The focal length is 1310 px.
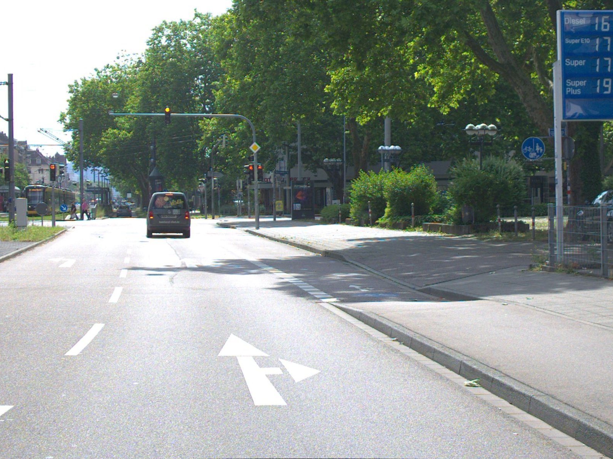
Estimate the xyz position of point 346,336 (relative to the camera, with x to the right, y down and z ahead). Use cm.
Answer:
(44, 116, 1435)

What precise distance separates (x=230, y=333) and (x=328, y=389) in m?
4.20

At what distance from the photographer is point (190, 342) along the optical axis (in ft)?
45.1

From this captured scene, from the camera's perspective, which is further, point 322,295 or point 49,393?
point 322,295

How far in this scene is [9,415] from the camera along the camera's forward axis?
29.5 feet

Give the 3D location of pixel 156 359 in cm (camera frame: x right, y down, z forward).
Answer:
(-140, 121, 1230)

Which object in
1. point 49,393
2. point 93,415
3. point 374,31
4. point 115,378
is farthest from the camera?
point 374,31

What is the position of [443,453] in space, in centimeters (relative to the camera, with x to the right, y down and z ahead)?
(82, 134, 793)

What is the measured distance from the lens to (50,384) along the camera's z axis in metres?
10.4

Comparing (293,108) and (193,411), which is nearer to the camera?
(193,411)

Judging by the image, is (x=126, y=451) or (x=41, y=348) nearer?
(x=126, y=451)

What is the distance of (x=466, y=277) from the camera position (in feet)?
75.3

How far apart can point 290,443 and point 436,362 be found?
424cm

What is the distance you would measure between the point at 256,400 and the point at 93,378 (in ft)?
5.95

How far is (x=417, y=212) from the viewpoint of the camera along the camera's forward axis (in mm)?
52515

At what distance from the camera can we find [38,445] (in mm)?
7976

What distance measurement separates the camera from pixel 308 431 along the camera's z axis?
872cm

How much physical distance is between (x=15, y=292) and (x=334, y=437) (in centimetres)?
1226

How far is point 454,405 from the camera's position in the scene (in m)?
9.56

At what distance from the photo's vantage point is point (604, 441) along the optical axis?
25.8 ft

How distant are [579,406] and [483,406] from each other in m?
1.02

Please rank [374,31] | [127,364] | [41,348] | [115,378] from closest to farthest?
[115,378] → [127,364] → [41,348] → [374,31]

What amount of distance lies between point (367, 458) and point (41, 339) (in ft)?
22.0
